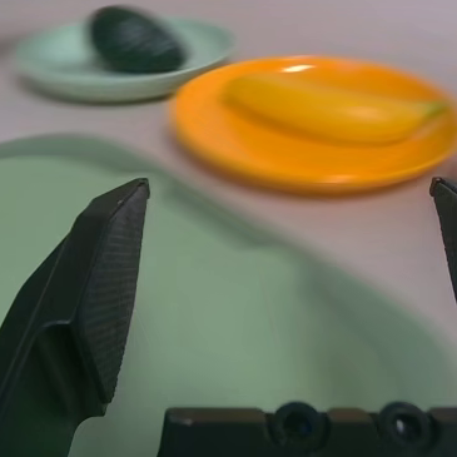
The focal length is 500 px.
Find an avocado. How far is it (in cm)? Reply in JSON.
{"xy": [129, 40], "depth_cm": 39.1}
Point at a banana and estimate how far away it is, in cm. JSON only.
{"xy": [329, 113], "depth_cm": 32.0}
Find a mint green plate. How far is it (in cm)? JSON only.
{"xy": [247, 322], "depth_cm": 20.1}
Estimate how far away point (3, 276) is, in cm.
22.2
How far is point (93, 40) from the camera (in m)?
0.40
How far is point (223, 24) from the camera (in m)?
0.55
